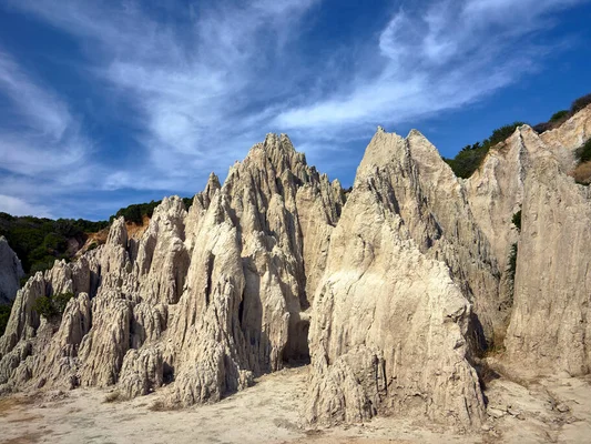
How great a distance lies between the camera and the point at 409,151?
26727mm

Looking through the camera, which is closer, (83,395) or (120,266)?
(83,395)

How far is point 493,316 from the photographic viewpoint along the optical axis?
2029 cm

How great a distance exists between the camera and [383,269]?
55.9ft

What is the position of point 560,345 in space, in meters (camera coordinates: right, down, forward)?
(9.32, 4.35, 16.16)

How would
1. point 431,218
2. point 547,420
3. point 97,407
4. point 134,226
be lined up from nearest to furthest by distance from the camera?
point 547,420 < point 97,407 < point 431,218 < point 134,226

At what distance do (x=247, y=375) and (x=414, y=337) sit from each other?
22.0 feet

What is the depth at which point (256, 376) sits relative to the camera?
1877 cm

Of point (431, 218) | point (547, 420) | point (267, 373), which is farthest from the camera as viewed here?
point (431, 218)

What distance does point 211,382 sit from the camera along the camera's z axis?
1619 centimetres

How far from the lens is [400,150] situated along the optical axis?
25.9 metres

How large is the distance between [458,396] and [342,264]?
7.30 meters

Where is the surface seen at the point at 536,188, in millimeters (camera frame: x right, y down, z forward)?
(10056, -1413, 19207)

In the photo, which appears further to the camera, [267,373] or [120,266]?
[120,266]

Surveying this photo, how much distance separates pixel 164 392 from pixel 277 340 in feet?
17.3

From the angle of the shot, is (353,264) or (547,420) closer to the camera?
(547,420)

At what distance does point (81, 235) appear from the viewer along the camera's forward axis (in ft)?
186

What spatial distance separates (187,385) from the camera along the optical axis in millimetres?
15895

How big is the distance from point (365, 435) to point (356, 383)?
1829 millimetres

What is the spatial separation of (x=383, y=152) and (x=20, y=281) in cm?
3260

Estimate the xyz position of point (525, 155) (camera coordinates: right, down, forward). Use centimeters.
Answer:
(1237, -356, 2477)

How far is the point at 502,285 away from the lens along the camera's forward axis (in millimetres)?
21082

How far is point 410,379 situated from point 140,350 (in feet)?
36.4
